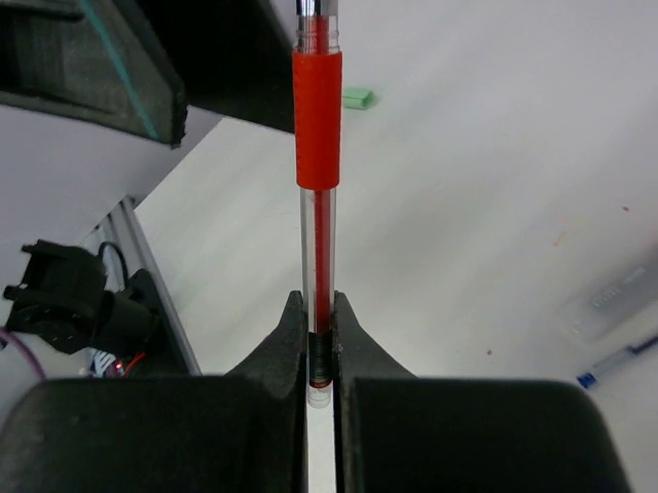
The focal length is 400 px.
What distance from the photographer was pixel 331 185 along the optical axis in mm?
95

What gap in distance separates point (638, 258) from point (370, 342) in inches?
9.76

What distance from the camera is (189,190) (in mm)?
585

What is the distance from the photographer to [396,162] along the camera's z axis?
1.330 feet

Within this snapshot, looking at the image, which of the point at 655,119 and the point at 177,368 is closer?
the point at 655,119

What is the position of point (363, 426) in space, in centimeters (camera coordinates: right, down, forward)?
(0.3, 1.6, 3.7)

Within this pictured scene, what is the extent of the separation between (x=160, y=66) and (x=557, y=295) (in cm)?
27.7

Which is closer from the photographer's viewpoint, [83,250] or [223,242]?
[83,250]

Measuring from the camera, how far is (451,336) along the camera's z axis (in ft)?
0.966

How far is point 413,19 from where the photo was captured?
510mm

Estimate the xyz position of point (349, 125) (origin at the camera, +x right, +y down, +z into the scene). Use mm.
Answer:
(26, -143, 472)

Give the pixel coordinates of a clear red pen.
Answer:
(318, 134)

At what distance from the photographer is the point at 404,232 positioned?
0.360 metres

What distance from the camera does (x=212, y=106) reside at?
5.83 inches

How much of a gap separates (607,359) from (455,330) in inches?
3.65

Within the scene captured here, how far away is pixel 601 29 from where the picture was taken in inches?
14.04

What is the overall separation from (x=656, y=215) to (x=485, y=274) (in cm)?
11.4

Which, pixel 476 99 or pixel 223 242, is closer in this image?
pixel 476 99
